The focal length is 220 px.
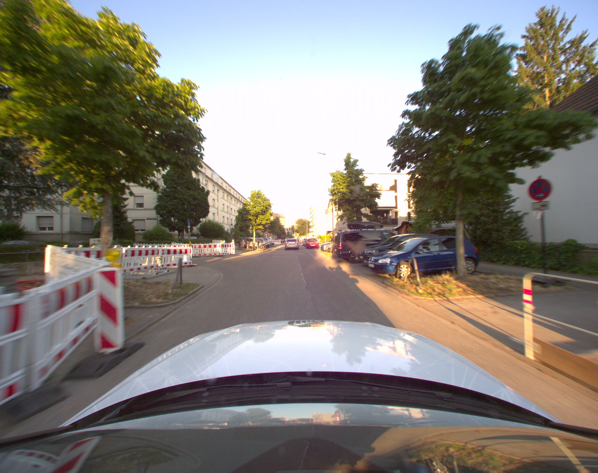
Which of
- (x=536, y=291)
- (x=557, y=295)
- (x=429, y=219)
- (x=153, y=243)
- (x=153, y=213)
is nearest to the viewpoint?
(x=557, y=295)

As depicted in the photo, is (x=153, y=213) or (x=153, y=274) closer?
(x=153, y=274)

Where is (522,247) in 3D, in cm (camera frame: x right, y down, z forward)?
(935, 53, 956)

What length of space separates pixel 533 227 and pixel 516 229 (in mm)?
1469

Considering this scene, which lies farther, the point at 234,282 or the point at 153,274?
the point at 153,274

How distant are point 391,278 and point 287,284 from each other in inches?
136

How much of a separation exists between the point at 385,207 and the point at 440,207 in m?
32.1

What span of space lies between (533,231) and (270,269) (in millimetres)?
13008

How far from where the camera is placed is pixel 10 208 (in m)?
9.85

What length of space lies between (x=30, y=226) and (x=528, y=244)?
134 ft

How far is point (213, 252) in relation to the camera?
20790mm

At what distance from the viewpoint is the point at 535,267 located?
892 centimetres

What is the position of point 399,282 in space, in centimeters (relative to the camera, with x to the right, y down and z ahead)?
(309, 149, 716)

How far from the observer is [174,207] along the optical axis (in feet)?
78.3

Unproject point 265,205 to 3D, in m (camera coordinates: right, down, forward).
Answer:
(-4.63, -3.60, 27.79)

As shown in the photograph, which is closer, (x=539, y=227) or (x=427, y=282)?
(x=427, y=282)

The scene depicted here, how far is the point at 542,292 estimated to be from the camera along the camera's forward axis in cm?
554

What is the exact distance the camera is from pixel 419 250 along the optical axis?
26.4 ft

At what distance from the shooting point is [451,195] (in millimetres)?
6998

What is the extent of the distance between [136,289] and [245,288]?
2.92 metres

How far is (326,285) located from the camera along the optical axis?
23.5 feet

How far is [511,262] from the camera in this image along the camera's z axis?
391 inches

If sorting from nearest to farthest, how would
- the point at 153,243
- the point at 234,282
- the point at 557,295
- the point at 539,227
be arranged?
1. the point at 557,295
2. the point at 234,282
3. the point at 539,227
4. the point at 153,243
